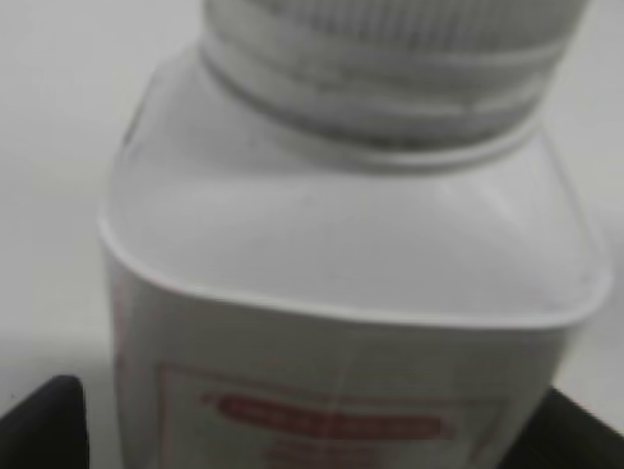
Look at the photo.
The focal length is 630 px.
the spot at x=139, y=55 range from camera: 260 mm
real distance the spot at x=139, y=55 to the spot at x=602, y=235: 192 mm
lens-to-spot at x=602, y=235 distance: 229 mm
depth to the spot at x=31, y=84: 235 mm
